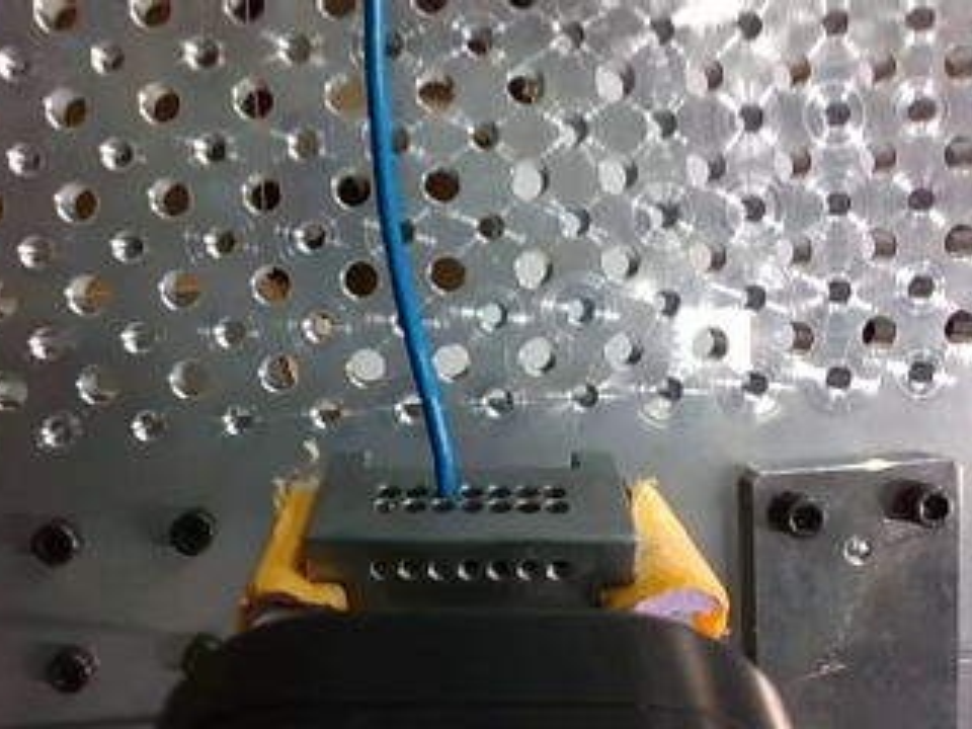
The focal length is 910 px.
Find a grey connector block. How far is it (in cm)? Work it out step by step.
Pixel: (517, 545)
Opposite edges: (311, 531), (633, 531)
Size in pixels = 633 − 311 = 322 px
Physical size ≈ 3.9 cm
Distance = focal length × physical size ÷ size in pixels = 910 × 3.9 ÷ 322 = 11.0 cm
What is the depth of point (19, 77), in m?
0.198
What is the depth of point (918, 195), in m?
0.213
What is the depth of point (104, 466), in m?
0.209
